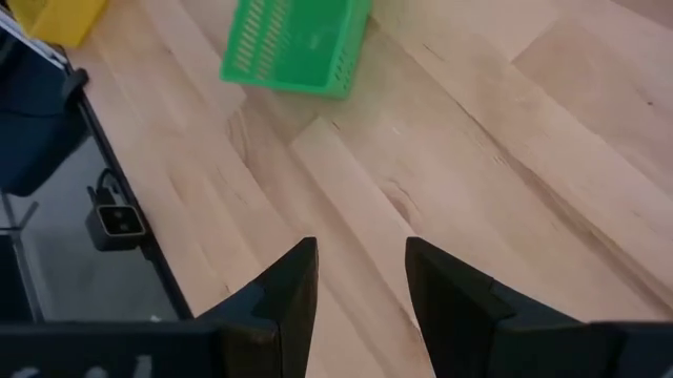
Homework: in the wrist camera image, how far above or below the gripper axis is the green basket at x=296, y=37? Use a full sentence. For the arm to point straight at the green basket, its up/down shift in the gripper's own frame is 8.1cm up.
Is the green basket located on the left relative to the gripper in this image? yes
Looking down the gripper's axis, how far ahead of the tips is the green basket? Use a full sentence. The remaining forward travel before the fingers are even with the green basket is 27.6cm.
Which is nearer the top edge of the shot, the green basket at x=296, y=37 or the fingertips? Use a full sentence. The green basket at x=296, y=37 is nearer the top of the shot than the fingertips.
